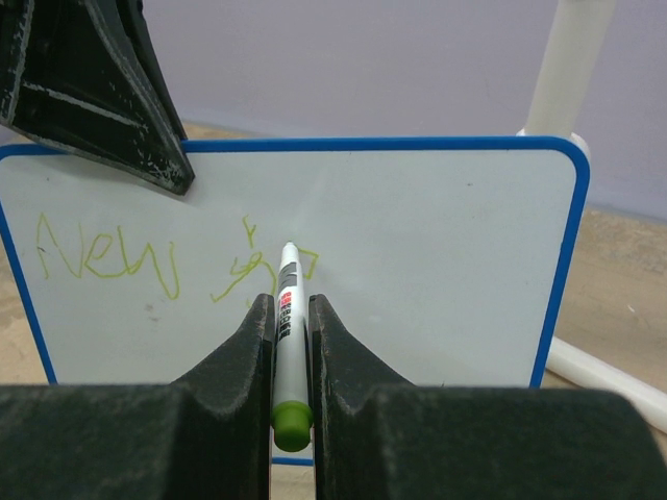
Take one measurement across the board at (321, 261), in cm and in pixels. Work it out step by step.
Real size ≈ 29.5 cm
Opposite edges: (10, 261), (569, 261)
Size in pixels = 569 - 10 = 559 px
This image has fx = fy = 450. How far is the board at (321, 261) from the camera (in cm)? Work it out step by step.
Depth = focal length × real size / size in pixels = 450 × 29.5 / 559 = 23.7 cm
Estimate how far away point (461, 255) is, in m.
0.226
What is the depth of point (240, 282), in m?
0.242
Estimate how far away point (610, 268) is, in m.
0.436
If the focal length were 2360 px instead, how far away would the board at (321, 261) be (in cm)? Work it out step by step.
Depth = focal length × real size / size in pixels = 2360 × 29.5 / 559 = 124.5 cm
